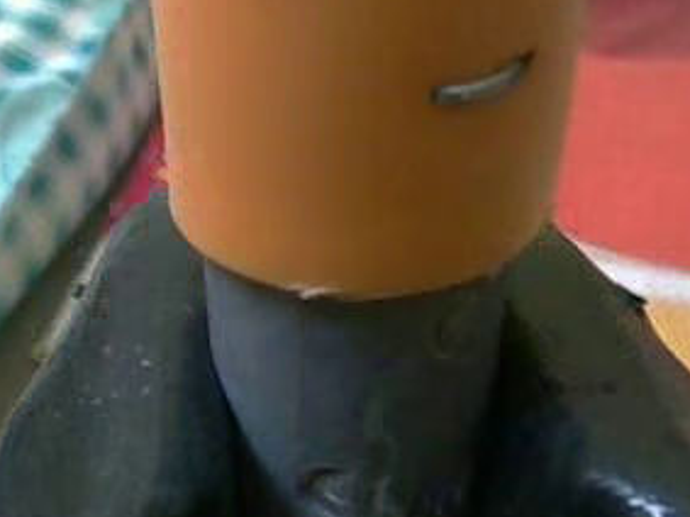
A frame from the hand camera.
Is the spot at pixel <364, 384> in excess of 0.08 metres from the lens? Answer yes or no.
no
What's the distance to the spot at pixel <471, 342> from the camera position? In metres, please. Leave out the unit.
0.065
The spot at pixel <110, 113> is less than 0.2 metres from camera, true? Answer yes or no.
no
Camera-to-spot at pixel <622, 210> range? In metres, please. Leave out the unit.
0.456
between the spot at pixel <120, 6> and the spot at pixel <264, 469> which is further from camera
spot at pixel <120, 6>
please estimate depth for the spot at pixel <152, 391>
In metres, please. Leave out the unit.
0.063
